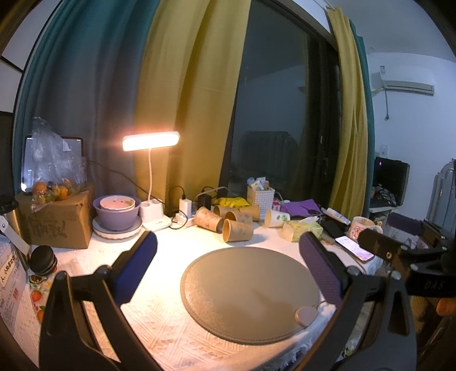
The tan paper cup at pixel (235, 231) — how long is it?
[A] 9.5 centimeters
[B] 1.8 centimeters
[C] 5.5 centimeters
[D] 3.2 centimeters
[A] 9.5 centimeters

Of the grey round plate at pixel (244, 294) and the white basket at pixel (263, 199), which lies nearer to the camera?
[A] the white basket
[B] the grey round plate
[B] the grey round plate

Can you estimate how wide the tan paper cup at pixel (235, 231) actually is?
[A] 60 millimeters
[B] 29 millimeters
[A] 60 millimeters

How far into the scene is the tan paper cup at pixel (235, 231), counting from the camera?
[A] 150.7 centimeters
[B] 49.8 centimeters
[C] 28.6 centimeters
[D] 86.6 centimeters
[B] 49.8 centimeters

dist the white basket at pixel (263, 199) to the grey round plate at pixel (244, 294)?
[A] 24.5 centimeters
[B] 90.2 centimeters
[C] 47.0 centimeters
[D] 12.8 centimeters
[C] 47.0 centimeters

